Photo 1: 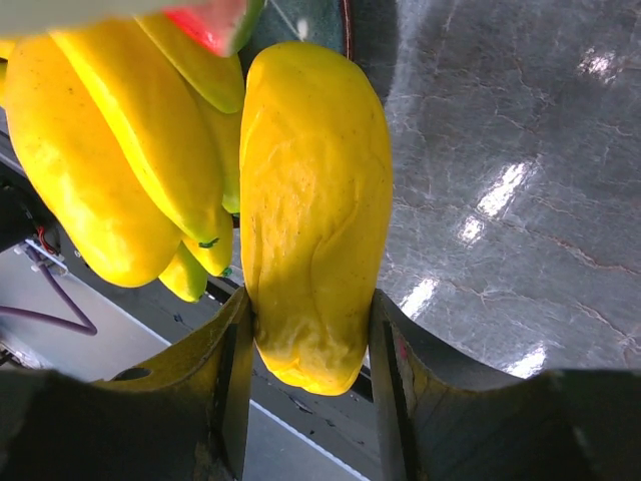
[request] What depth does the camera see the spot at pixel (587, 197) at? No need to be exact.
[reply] About 0.17 m
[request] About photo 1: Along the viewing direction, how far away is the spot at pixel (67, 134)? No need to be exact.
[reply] About 0.16 m
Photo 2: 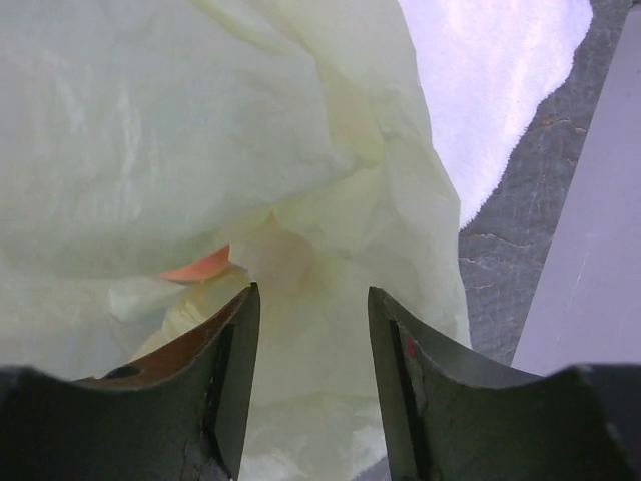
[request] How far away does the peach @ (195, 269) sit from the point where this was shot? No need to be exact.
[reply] About 0.18 m
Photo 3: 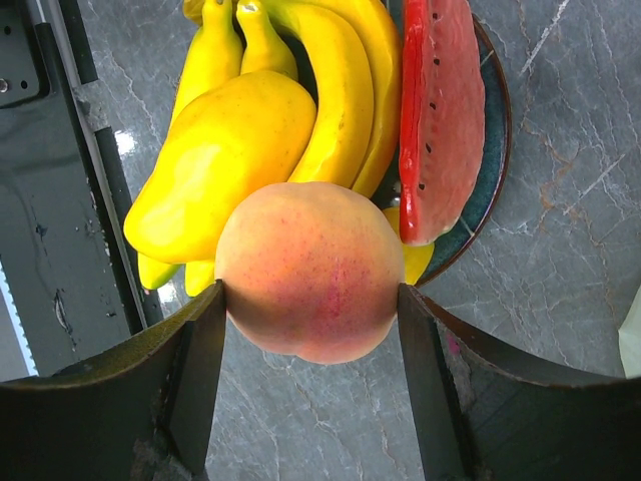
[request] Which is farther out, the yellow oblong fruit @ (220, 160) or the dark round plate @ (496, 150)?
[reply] The dark round plate
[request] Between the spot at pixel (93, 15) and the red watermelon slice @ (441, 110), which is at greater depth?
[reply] The spot at pixel (93, 15)
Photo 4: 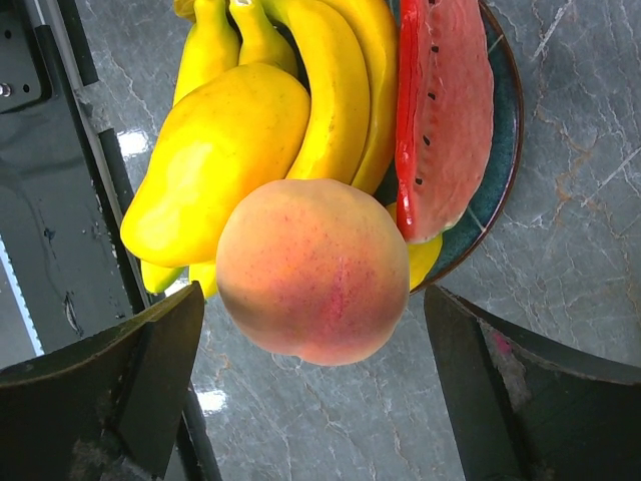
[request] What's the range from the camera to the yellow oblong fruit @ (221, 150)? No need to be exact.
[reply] About 0.18 m
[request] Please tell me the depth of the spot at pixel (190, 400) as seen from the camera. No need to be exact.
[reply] About 0.35 m
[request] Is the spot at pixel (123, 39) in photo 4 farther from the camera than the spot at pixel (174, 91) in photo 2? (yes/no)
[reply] Yes
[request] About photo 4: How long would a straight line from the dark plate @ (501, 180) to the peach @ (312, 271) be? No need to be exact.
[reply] About 0.13 m
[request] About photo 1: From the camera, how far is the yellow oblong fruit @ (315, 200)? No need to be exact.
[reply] About 0.11 m
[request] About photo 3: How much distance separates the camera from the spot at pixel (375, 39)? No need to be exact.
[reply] About 0.18 m
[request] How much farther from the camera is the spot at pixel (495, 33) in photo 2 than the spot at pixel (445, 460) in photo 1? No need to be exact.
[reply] 0.15 m
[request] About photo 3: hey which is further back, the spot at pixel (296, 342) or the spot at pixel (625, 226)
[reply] The spot at pixel (625, 226)
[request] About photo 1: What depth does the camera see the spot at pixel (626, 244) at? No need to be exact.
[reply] About 0.17 m
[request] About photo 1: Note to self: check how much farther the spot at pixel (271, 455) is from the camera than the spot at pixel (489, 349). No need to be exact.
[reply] About 0.23 m
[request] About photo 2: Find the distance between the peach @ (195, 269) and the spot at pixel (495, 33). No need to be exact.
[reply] About 0.21 m
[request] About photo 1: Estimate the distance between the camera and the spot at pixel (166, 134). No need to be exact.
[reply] About 0.15 m
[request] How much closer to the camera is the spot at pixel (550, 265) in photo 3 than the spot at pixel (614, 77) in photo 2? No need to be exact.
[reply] 0.08 m
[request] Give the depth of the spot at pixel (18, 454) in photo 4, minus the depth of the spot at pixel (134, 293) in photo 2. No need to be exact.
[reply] -0.12 m
